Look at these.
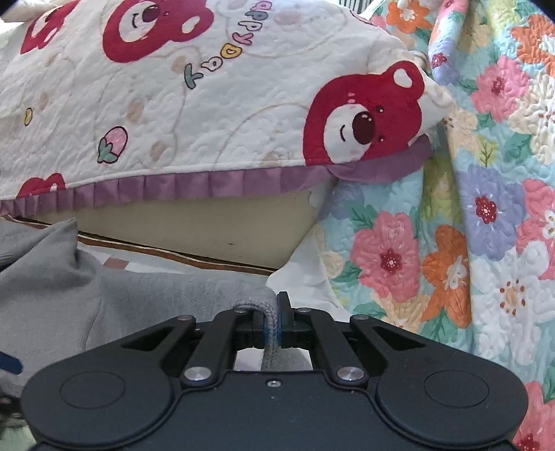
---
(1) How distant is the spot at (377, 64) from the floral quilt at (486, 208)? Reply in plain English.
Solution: 29.7 cm or so.
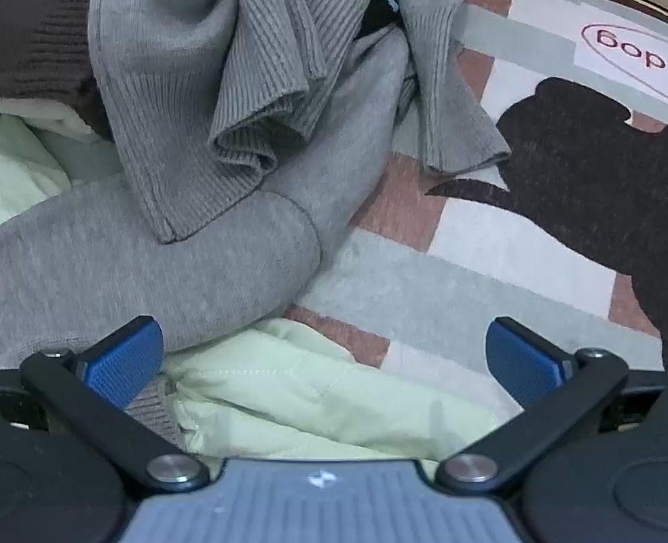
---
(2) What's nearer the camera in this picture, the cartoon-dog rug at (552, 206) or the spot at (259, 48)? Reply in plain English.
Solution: Going with the spot at (259, 48).
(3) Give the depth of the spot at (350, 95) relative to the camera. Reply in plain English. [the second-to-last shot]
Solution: Somewhere near 35.8 cm.
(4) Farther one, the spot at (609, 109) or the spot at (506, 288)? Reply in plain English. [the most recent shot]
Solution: I think the spot at (609, 109).
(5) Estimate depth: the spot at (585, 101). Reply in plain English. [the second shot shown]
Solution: Around 37.8 cm.
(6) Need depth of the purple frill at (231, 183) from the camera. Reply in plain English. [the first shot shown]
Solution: The depth is 40.8 cm.
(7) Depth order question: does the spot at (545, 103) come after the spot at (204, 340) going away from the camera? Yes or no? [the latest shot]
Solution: yes
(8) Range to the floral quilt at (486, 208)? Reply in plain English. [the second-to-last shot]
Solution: About 30.9 cm from the camera.
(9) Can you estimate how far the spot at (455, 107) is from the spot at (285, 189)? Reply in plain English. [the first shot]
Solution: It comes to 38.0 cm.
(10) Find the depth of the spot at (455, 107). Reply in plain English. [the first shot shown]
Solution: The camera is 36.5 cm from the spot at (455, 107).
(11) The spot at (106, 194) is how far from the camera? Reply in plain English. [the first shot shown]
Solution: Roughly 40.8 cm.
